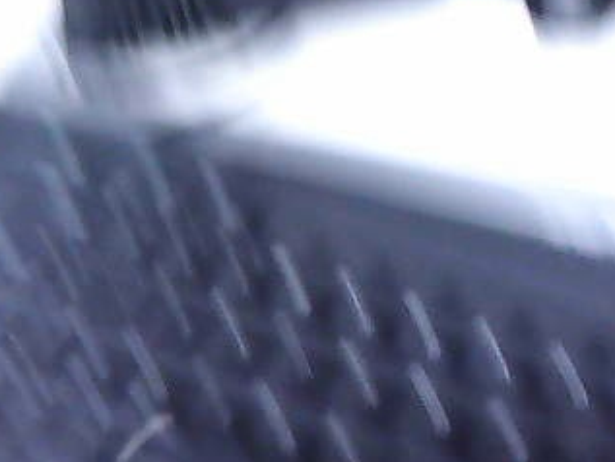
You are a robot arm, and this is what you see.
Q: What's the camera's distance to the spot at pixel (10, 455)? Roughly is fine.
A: Roughly 22 centimeters.
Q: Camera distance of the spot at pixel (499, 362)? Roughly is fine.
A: Roughly 22 centimeters.
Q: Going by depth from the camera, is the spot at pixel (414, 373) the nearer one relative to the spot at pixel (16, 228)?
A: Yes.
